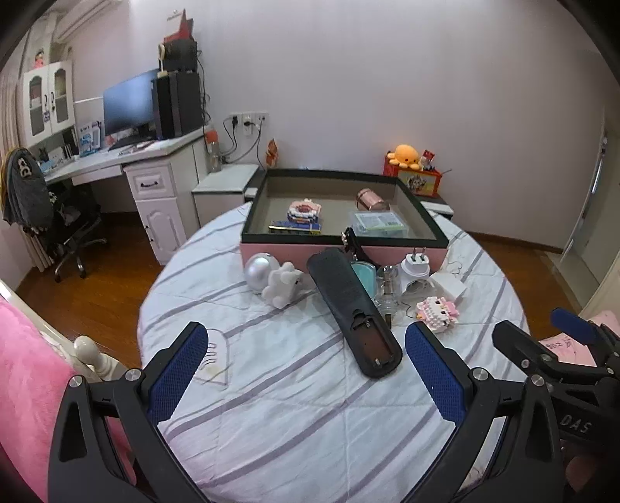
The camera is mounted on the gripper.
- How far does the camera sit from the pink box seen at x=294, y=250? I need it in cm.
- 29.5 cm
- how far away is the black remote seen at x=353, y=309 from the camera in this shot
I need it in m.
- 0.234 m
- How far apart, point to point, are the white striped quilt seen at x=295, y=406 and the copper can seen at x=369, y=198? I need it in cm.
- 34.0 cm
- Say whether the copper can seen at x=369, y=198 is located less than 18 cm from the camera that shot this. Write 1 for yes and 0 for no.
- 0
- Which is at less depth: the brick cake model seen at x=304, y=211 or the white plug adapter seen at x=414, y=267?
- the white plug adapter
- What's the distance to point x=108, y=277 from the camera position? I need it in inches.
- 47.9 in
